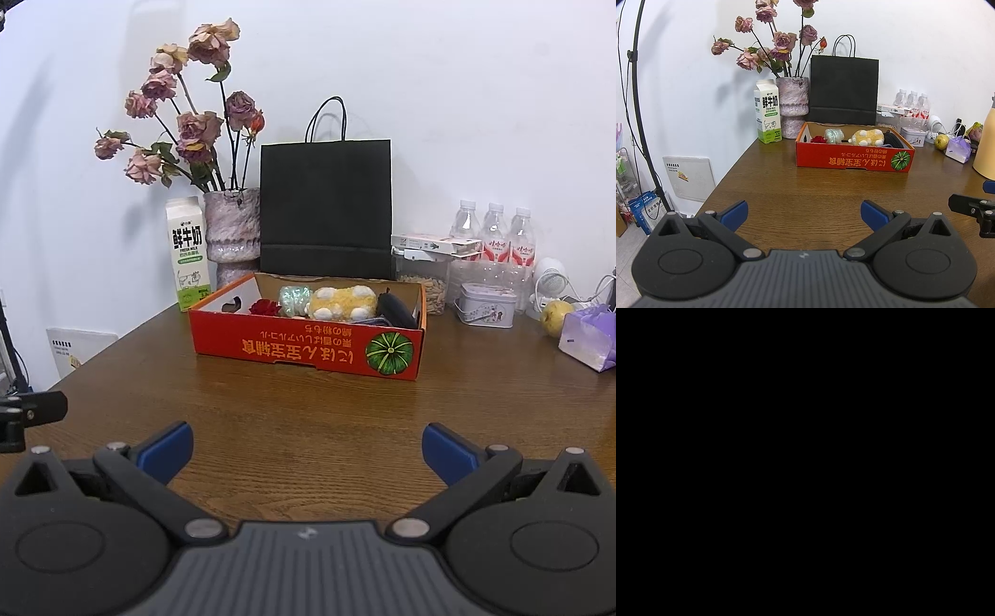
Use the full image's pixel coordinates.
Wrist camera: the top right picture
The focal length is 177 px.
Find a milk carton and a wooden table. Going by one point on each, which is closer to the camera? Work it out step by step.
Milk carton: at (768, 111), depth ≈ 60.9 cm
Wooden table: at (817, 197), depth ≈ 36.4 cm
Compare the depths: 36.4 < 60.9
Closer: wooden table
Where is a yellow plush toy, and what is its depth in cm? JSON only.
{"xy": [867, 137], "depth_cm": 49.3}
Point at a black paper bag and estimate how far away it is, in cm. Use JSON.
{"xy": [844, 91], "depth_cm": 60.8}
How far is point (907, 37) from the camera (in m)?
0.56
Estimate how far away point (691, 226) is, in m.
0.08
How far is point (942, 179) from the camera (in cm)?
39.9
